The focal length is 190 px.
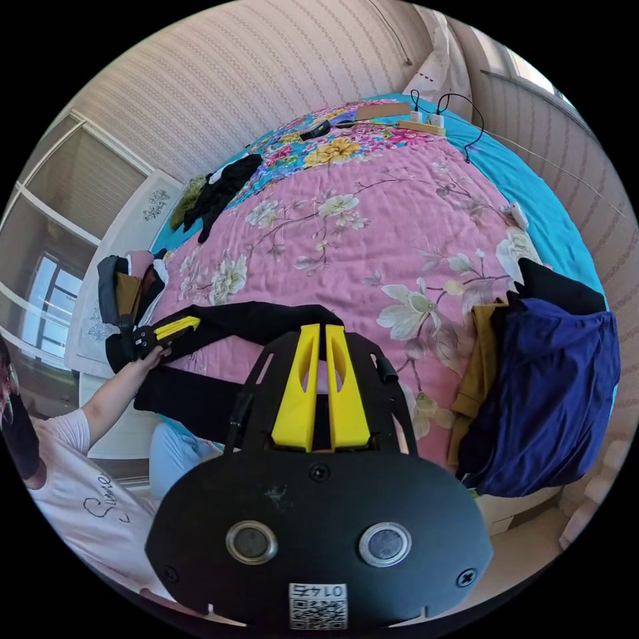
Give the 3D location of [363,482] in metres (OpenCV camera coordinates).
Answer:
(0.012, 0.044, 0.040)

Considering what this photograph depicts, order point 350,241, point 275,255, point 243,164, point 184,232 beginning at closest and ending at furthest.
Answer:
point 350,241, point 275,255, point 243,164, point 184,232

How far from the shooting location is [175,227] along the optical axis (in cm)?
101.0

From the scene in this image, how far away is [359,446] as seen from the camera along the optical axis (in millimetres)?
57

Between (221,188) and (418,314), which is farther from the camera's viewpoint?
(221,188)

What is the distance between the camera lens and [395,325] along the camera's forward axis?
27.0cm

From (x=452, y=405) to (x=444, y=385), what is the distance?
3.0cm

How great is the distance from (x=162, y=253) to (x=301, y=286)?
1.226m

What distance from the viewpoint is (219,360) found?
412 millimetres

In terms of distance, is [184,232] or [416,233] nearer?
[416,233]

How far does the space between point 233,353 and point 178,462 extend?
0.552 m

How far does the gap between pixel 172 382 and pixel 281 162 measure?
0.966 m

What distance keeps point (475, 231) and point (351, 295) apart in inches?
10.88

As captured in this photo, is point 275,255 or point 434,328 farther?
point 275,255

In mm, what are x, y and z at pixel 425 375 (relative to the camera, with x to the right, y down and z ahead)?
(148, 70, 234)

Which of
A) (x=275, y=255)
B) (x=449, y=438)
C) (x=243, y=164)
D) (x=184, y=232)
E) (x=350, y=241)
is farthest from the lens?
(x=184, y=232)

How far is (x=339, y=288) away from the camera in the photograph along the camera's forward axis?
1.077ft

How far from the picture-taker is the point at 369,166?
409mm

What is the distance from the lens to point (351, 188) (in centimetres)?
40.0

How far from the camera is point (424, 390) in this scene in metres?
0.226

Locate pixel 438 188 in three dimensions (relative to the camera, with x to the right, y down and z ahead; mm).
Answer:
(268, -307, 302)

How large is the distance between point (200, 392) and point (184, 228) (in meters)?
1.080

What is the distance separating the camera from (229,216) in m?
0.624
